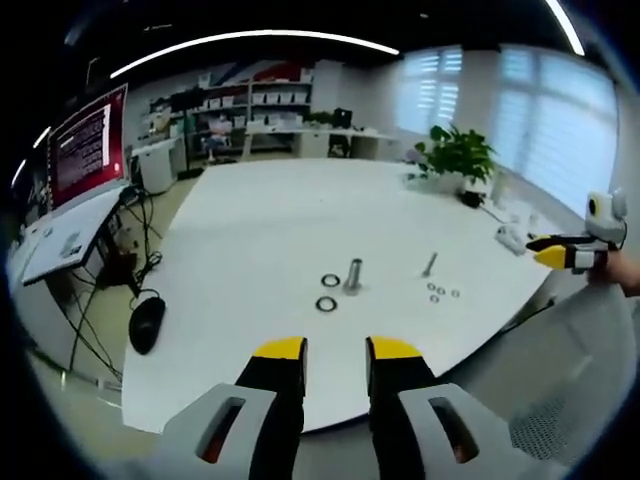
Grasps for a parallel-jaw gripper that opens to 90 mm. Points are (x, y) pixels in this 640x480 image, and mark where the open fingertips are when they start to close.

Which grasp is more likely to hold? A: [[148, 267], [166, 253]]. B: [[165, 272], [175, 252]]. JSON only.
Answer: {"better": "A", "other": "misses"}

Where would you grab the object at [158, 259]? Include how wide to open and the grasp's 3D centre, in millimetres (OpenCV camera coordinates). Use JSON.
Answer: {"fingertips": [[153, 271], [165, 252]], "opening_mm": 67, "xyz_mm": [-396, 40, 361]}

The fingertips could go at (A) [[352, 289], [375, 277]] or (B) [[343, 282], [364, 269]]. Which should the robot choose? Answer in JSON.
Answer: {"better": "B", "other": "misses"}

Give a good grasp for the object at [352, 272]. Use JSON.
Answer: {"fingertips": [[342, 273], [364, 277]]}

